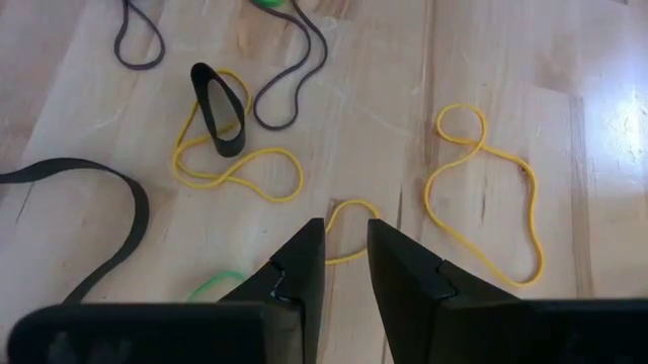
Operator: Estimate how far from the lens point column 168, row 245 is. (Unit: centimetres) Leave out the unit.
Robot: 18.3
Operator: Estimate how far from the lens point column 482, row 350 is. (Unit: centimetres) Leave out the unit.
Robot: 4.6
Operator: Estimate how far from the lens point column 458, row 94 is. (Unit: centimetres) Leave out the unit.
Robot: 22.9
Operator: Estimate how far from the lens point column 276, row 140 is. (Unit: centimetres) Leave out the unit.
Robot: 20.5
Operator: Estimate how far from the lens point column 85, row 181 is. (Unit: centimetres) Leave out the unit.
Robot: 18.6
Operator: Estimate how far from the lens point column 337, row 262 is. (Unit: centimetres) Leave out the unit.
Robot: 19.1
